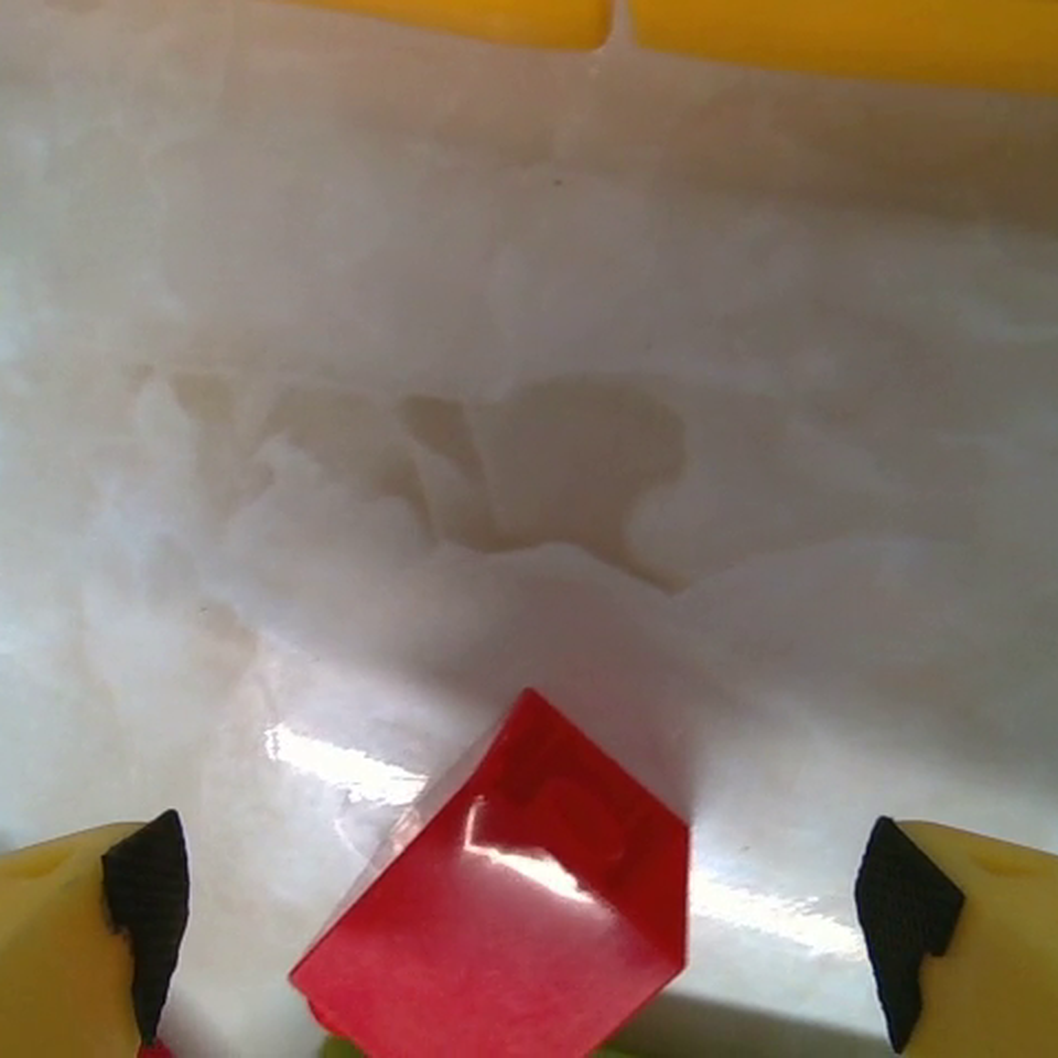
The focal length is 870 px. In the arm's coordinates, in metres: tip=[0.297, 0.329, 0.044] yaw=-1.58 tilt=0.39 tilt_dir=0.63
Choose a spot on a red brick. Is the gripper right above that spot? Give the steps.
Red brick: pixel (503, 904)
Spot straight below the gripper: (550, 798)
Offset right in the image ≈ -0.005 m
Offset up in the image ≈ -0.012 m
Image right, in the arm's axes = (cos(yaw), sin(yaw)) = (cos(-1.58), sin(-1.58)) = (-0.009, -1.000)
Image up, in the arm's axes = (-sin(yaw), cos(yaw)) = (1.000, -0.009)
Move = offset right * image right + offset up * image up = -0.005 * (-0.009, -1.000) + (-0.012) * (1.000, -0.009) = (-0.012, 0.005) m
Target = tip + move = (0.297, 0.329) + (-0.012, 0.005) = (0.285, 0.334) m
Length of the move = sqrt((-0.012)^2 + 0.005^2) = 0.013 m
Lined up (within 0.02 m)? 0.013 < 0.02, so yes
